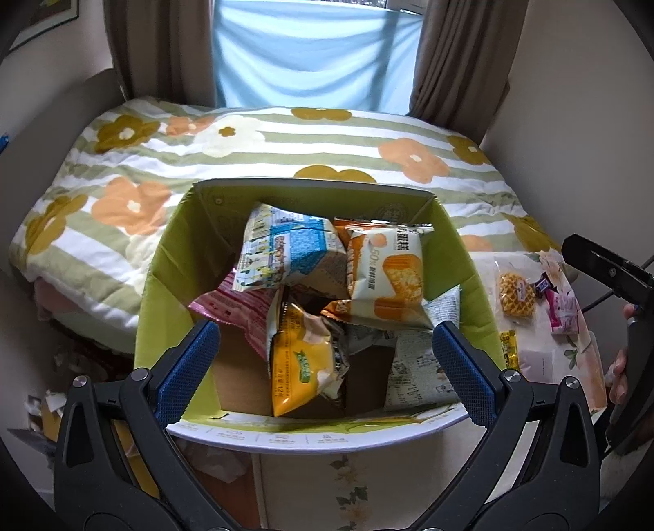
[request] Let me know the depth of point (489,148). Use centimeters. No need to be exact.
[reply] approx. 118 centimeters
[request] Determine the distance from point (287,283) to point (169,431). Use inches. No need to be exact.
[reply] approx. 6 inches
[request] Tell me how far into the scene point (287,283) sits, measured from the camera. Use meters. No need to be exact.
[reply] approx. 0.23 meters
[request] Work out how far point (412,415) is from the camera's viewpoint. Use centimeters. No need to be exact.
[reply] approx. 20 centimeters
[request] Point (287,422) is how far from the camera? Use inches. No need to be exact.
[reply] approx. 8 inches
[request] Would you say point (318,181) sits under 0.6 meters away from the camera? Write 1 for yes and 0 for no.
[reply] 1
